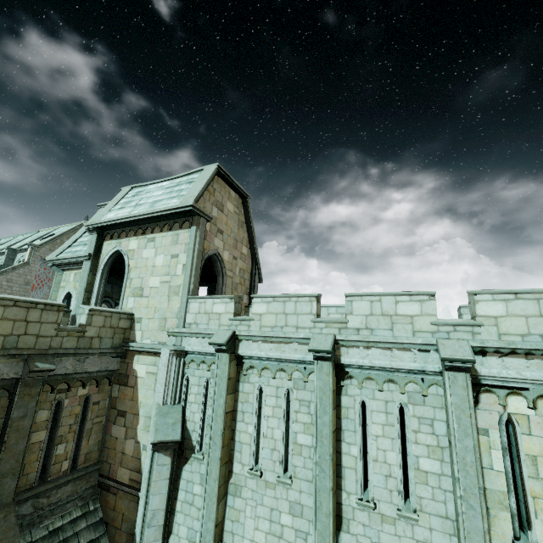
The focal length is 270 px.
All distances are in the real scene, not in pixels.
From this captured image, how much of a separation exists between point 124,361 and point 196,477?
533 centimetres

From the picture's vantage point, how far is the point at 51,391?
29.7 feet

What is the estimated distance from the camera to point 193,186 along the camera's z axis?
39.9 feet

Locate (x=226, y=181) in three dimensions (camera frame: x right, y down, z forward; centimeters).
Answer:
(-231, -463, 1405)

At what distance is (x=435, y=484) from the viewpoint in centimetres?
653

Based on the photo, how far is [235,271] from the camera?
47.9 ft

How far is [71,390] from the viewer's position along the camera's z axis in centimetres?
955

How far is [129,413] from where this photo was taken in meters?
10.6

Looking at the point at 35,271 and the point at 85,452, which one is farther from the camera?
the point at 35,271

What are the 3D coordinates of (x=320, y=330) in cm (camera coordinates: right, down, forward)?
(150, 181, 833)

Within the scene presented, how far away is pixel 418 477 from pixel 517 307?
15.8ft

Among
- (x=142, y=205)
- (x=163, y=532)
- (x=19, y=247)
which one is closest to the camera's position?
(x=163, y=532)

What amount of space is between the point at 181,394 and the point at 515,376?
32.7ft

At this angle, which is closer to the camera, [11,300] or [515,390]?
[515,390]

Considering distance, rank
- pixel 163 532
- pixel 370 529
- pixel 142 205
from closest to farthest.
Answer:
pixel 370 529, pixel 163 532, pixel 142 205

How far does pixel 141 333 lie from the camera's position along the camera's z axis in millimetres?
11336

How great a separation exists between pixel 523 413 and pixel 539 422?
0.29 m

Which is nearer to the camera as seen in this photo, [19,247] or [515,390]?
[515,390]

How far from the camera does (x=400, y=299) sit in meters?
7.62

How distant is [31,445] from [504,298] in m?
14.2

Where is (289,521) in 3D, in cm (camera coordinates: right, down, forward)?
(51, 696, 756)

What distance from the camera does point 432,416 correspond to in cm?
688

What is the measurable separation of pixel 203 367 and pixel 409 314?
7.16m
